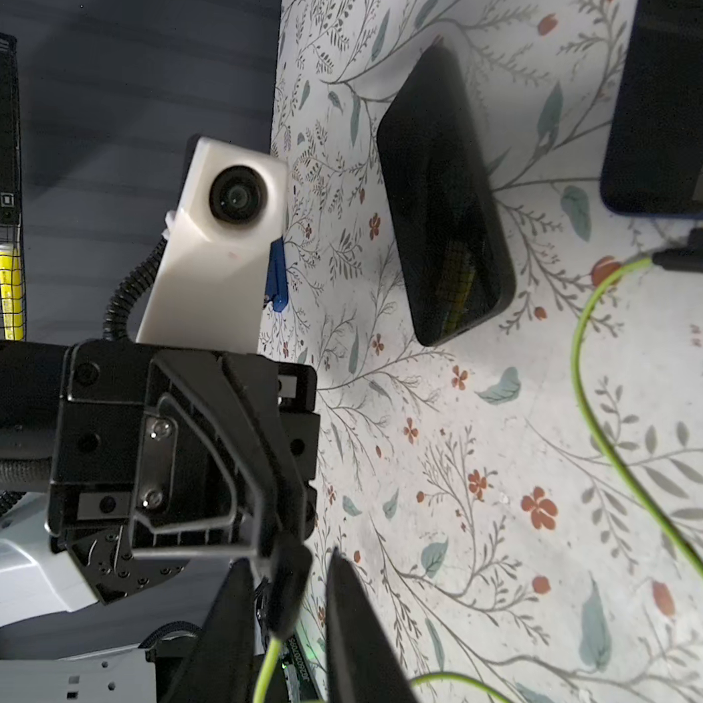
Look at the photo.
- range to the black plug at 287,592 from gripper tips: 0.1 inches
